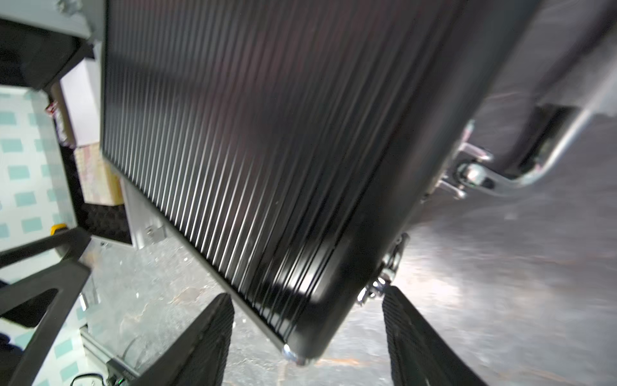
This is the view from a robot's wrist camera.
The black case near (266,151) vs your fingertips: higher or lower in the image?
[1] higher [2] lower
1
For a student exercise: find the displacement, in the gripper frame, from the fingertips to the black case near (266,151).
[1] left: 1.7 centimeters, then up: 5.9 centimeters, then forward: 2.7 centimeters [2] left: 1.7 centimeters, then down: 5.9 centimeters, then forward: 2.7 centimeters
1
